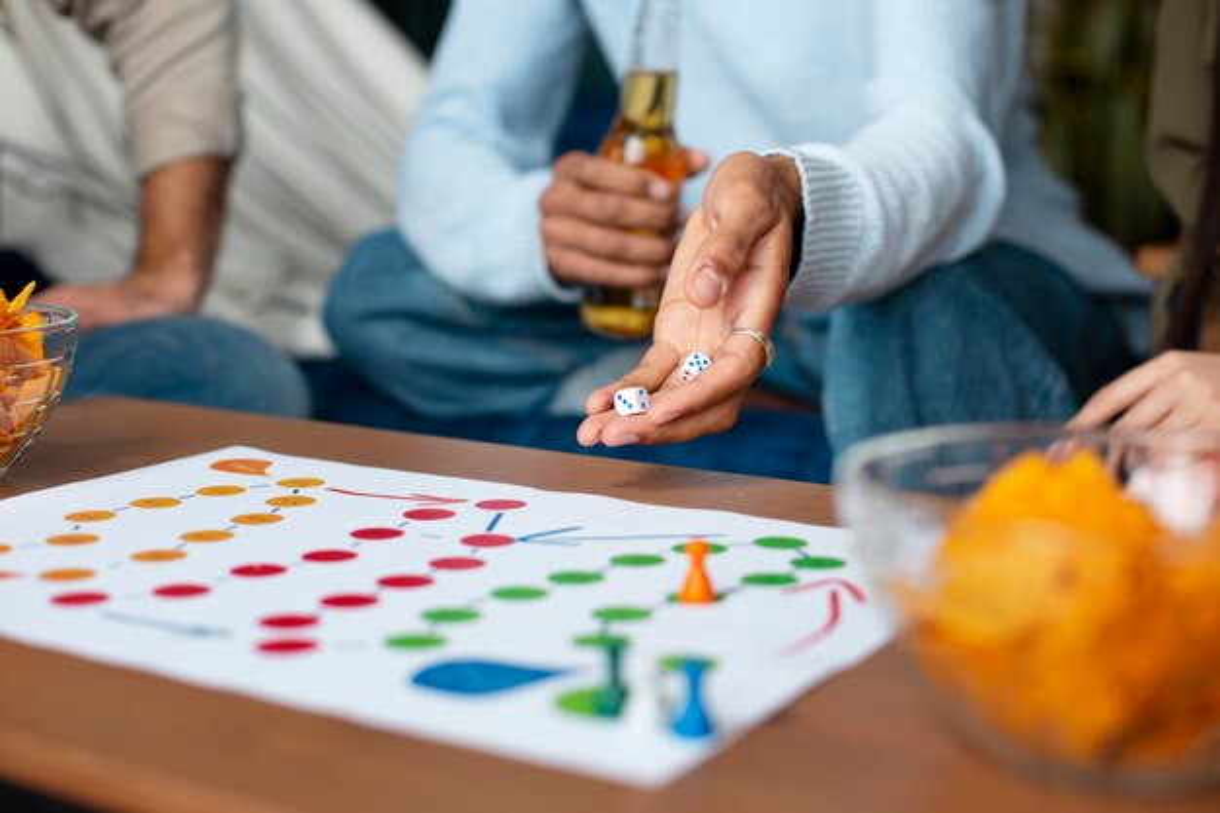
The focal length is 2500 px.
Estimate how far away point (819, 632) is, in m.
1.226
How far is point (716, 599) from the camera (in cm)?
126.0
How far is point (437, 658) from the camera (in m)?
1.193
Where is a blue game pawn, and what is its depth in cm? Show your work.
Pixel: (694, 704)
Edges: (692, 658), (692, 737)
Size in the image = 737 - 658 = 79 px
Physical size ≈ 3.6 cm
Distance = focal length × physical size / size in the image = 2500 × 3.6 / 79 = 113.9 cm
